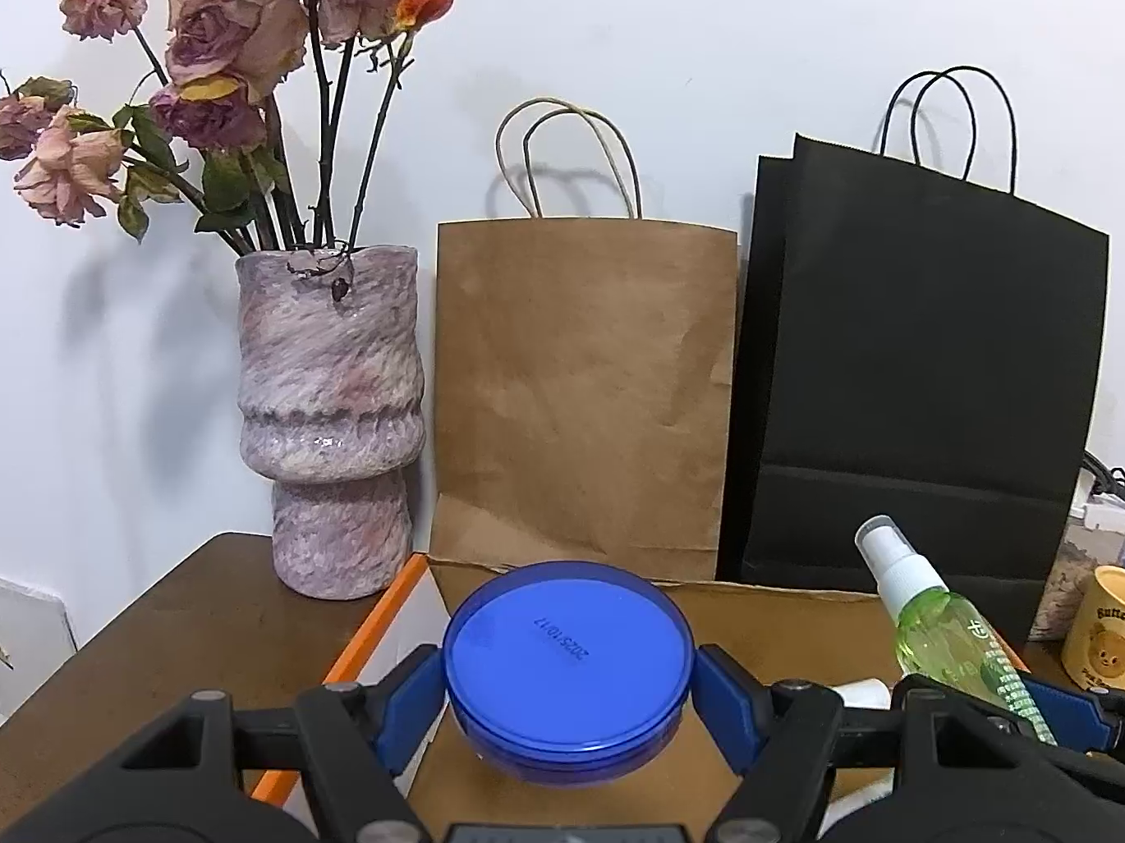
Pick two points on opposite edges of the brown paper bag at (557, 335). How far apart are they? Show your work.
Real span ≈ 20.3 cm
Edges: (437, 328), (732, 347)
Span in pixels = sqrt((732 - 437)^2 + (347 - 328)^2) = 296 px
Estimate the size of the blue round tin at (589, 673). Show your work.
Real span ≈ 5.9 cm
Edges: (446, 673), (690, 673)
Span in pixels = 690 - 446 = 244 px
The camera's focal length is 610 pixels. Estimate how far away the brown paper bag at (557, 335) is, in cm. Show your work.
Depth = focal length * real span / span in pixels = 610 * 20.3 / 296 = 41.8 cm
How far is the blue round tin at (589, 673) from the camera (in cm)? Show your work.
Depth = focal length * real span / span in pixels = 610 * 5.9 / 244 = 14.8 cm
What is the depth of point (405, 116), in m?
0.389
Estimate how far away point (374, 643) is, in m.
0.261
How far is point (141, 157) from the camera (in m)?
0.298
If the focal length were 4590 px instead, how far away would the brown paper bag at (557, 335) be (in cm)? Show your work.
Depth = focal length * real span / span in pixels = 4590 * 20.3 / 296 = 314.8 cm
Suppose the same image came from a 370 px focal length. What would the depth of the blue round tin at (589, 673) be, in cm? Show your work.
Depth = focal length * real span / span in pixels = 370 * 5.9 / 244 = 8.9 cm
